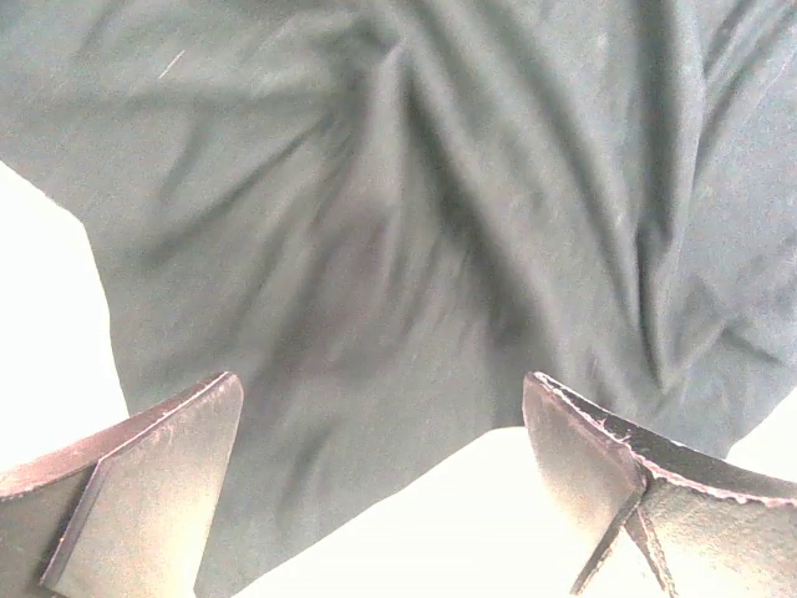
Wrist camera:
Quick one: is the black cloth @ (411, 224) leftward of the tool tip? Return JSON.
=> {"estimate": false}
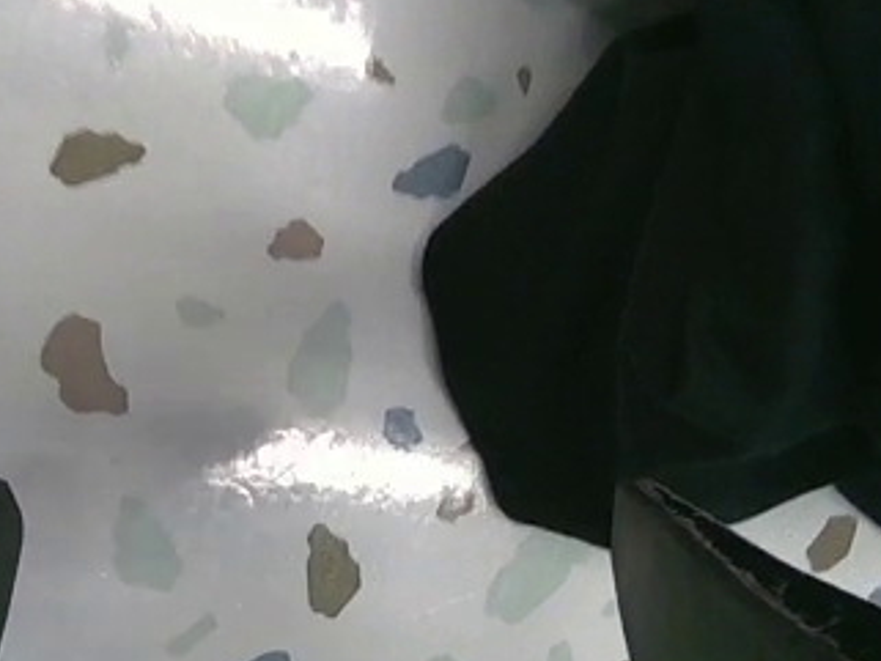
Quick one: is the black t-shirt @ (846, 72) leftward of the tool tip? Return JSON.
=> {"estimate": false}
